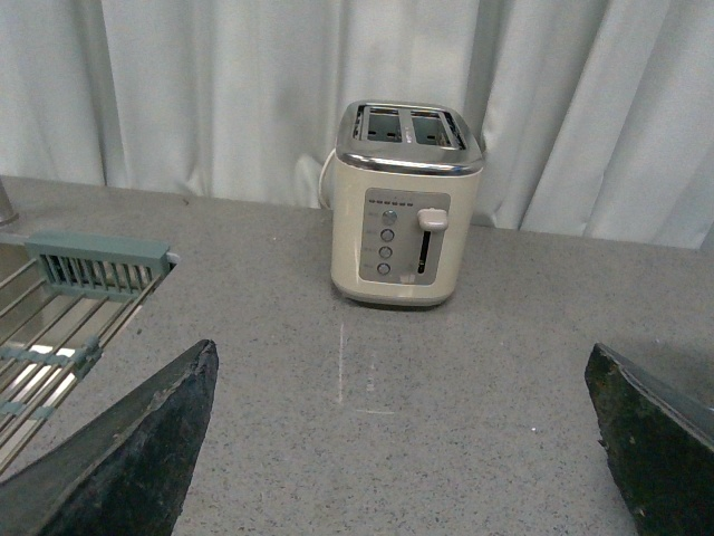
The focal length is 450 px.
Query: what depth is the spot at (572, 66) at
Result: Around 58.7 cm
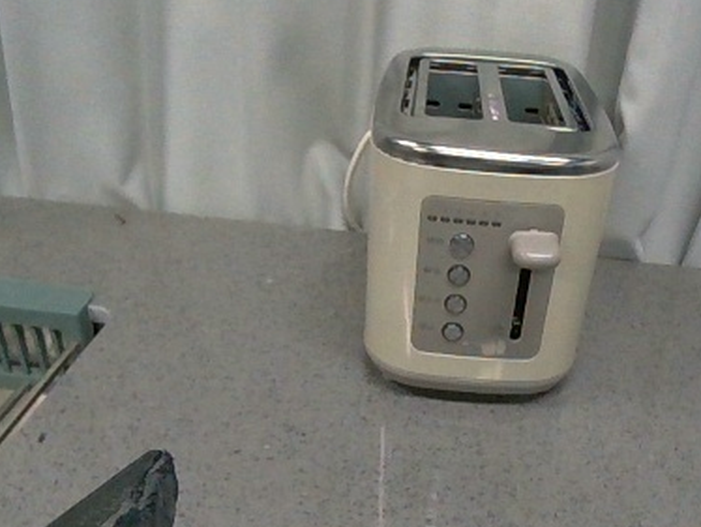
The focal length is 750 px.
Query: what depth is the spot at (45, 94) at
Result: Around 73.7 cm
